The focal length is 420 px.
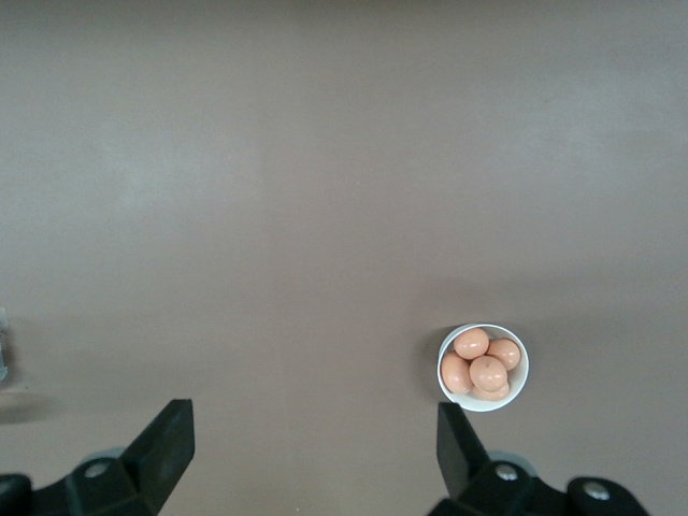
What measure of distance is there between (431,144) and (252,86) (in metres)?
0.245

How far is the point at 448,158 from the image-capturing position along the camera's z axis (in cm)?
54.7

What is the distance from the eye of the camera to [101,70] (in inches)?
21.05

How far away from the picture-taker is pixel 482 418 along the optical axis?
0.587 m

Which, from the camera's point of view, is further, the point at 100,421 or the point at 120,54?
the point at 100,421

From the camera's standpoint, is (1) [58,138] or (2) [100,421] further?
(2) [100,421]

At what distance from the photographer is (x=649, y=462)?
0.592 metres

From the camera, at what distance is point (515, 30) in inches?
20.76

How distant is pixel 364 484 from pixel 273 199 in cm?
42.8

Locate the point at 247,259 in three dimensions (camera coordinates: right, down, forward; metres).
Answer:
(-0.134, 0.000, 0.564)

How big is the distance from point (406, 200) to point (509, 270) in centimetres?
16.9

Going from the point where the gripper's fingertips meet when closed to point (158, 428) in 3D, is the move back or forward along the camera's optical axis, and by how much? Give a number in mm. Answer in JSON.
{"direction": "back", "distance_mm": 38}

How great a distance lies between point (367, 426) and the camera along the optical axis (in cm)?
59.1

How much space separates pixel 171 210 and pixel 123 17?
25.0 centimetres

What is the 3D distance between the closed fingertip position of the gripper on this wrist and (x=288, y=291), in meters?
0.411

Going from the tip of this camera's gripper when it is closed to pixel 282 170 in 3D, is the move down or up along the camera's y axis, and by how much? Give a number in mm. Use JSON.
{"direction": "up", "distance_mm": 178}

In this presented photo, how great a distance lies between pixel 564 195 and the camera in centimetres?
55.1

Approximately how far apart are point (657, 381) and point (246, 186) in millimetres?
631

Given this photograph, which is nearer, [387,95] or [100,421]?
[387,95]

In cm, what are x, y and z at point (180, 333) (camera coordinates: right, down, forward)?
(-23.1, 10.3, 57.6)

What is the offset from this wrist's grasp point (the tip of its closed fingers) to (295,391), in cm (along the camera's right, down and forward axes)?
(-6.2, 12.6, 42.2)

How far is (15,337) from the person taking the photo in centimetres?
57.8

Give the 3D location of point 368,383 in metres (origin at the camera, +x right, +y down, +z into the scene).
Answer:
(0.030, 0.173, 0.584)

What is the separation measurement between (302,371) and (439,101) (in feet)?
1.335

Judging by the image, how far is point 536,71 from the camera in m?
0.533
